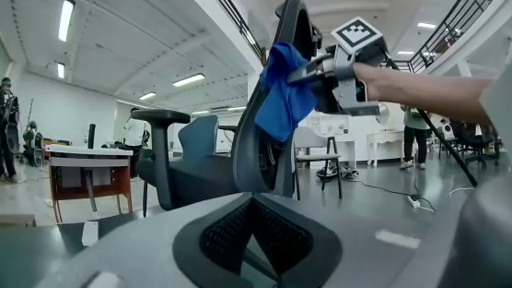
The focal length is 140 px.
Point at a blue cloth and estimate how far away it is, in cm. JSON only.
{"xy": [284, 91], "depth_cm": 28.5}
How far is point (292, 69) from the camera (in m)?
0.265
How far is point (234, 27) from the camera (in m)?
2.357
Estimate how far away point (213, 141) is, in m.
1.067
